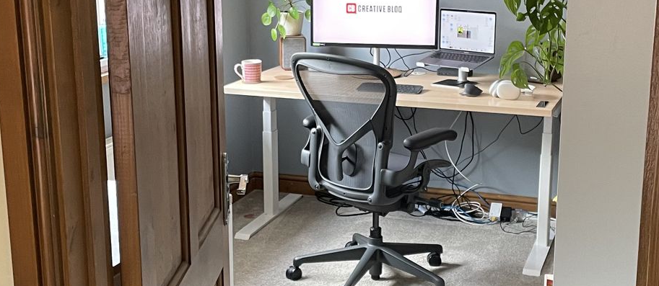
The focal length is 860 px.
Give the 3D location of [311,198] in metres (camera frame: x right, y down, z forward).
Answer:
(-0.09, 0.29, 4.47)

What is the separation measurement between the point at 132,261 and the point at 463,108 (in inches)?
91.6

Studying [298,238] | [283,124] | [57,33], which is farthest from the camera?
[283,124]

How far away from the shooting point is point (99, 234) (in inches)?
52.0

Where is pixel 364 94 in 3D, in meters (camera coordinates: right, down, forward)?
(0.12, -0.17, 3.06)

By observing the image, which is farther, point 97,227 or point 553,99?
point 553,99

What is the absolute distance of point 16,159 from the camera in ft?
4.01

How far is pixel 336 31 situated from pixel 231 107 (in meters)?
0.70

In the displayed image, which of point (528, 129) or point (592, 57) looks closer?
point (592, 57)

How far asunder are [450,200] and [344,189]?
1203 mm

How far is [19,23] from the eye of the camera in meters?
1.16

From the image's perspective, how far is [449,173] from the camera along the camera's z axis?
433cm

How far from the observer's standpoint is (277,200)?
4171mm

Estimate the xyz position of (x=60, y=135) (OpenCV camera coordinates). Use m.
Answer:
(-0.38, -0.01, 1.21)

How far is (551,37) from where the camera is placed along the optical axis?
2681 millimetres

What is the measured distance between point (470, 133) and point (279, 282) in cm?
136

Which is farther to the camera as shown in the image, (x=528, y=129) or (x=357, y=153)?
(x=528, y=129)

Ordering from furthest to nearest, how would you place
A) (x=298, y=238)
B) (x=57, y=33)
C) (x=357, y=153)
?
1. (x=298, y=238)
2. (x=357, y=153)
3. (x=57, y=33)

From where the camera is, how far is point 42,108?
3.92ft

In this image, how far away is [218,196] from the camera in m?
1.83

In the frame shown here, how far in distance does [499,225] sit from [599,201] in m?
2.70

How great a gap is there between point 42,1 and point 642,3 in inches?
34.2

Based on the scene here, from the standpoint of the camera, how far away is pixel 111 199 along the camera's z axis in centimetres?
154
